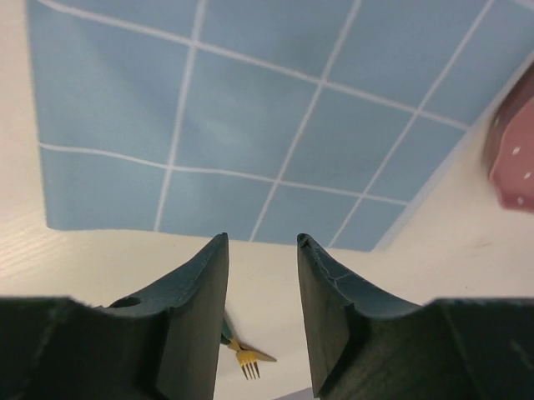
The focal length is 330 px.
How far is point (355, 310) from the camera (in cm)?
6.4
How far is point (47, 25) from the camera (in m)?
0.16
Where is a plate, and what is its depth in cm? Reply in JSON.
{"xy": [513, 158], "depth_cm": 28.3}
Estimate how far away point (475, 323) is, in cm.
3.2
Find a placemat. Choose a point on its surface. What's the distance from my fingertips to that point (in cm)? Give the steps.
Where the fingertips would meet: at (262, 238), depth ≈ 14.9 cm
Placemat: at (250, 125), depth ≈ 22.2 cm
Forward = object depth - fingertip depth = 22.2 - 14.9 = 7.3 cm
Right of the fingertips ≈ -0.9 cm
Down from the fingertips ≈ -6.8 cm
Total distance = √(forward² + right² + down²) = √(7.3² + (-0.9)² + (-6.8)²) = 10.0 cm
